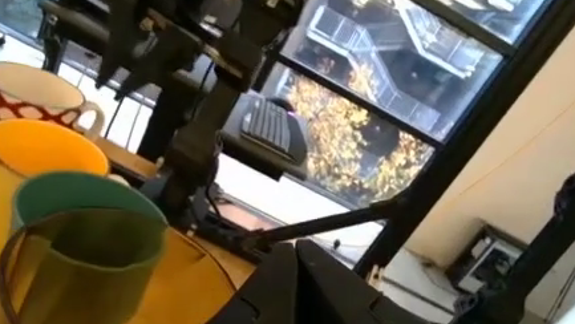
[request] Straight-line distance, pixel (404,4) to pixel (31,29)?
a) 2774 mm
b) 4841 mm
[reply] a)
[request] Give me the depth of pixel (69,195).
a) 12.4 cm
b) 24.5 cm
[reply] b)
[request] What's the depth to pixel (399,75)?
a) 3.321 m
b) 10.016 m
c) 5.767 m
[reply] a)
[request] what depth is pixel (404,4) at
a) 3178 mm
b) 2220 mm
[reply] a)
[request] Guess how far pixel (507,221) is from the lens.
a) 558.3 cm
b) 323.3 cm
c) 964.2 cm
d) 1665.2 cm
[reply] b)
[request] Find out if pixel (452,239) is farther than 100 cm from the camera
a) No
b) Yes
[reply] b)
